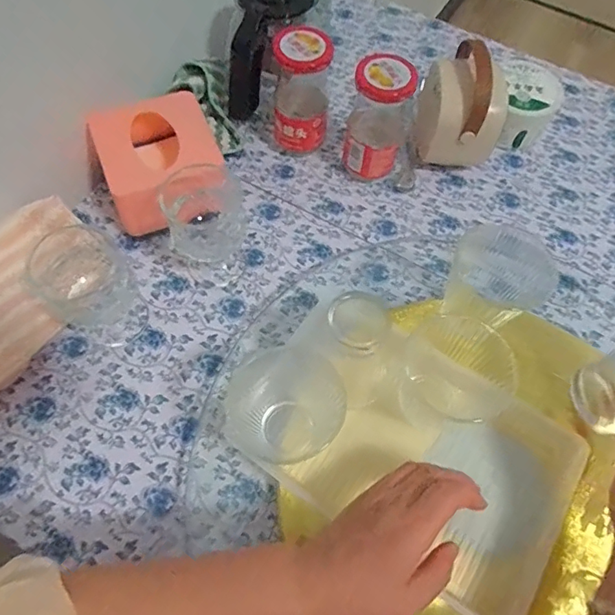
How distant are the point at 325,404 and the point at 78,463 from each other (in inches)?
8.39

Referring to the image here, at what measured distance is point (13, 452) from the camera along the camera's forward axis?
0.400 metres

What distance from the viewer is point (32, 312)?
427 mm

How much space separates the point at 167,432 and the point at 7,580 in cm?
16.6

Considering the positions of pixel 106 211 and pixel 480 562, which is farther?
pixel 106 211

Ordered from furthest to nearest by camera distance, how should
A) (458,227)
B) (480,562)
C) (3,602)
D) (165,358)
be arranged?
(458,227) > (165,358) > (480,562) > (3,602)

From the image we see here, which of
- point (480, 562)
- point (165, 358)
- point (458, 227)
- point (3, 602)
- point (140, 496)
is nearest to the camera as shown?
point (3, 602)

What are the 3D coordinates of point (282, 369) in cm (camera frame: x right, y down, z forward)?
(-2.1, 5.1, 39.5)

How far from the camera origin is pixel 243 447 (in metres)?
0.375

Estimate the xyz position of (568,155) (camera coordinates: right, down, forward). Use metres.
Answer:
(0.319, -0.185, 0.581)

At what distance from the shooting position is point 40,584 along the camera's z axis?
0.260 metres

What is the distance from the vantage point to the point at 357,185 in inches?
21.38

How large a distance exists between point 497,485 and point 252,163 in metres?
0.412

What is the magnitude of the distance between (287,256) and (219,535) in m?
0.267

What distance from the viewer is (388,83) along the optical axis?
437 millimetres

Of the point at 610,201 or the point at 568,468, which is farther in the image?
the point at 610,201

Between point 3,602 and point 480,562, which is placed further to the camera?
point 480,562

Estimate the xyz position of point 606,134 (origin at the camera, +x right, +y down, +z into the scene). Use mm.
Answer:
(377, -217, 599)

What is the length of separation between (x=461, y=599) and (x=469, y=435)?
114mm

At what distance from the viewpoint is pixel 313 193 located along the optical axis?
1.755ft

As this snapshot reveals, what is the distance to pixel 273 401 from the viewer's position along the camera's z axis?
38.4cm

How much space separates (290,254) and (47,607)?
347 mm

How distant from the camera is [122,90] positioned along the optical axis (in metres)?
0.470
